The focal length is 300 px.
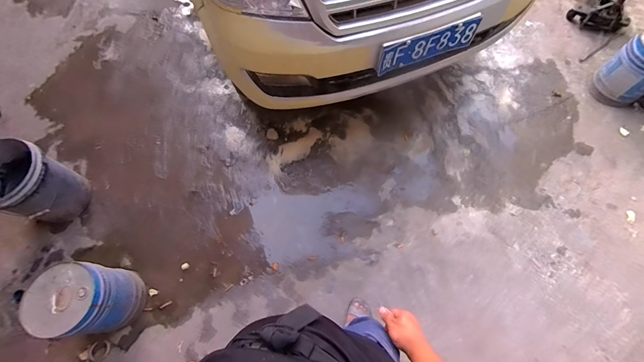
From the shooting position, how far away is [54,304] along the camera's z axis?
1127 mm

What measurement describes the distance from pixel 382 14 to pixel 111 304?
4.979 feet

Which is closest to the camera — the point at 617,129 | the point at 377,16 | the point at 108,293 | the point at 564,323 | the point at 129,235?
the point at 377,16

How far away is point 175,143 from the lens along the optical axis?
5.900 feet

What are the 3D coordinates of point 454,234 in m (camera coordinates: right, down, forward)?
(0.693, 0.279, 1.591)

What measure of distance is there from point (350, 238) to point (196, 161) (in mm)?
967

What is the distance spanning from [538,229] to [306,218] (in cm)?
120.5

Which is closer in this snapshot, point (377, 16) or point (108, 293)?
point (377, 16)

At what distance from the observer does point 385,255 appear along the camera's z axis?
5.009 feet

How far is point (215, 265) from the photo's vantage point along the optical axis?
151.4 cm

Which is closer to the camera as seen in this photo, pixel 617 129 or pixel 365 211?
pixel 365 211

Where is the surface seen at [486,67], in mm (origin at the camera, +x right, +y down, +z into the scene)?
(1088, -754, 2008)

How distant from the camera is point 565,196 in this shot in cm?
166.7

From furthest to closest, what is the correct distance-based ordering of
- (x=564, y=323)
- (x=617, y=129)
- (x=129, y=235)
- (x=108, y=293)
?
1. (x=617, y=129)
2. (x=129, y=235)
3. (x=564, y=323)
4. (x=108, y=293)

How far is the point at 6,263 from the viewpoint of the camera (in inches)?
60.28

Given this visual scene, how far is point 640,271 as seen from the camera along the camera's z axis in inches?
56.82

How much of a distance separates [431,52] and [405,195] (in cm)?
73.4

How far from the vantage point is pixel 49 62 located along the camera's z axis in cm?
202.6

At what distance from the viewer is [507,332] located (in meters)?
1.310

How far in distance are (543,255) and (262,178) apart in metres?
1.484

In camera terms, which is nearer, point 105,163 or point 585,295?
point 585,295

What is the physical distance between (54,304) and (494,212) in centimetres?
200.3

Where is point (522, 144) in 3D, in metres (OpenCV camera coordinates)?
(1.197, -0.220, 1.814)
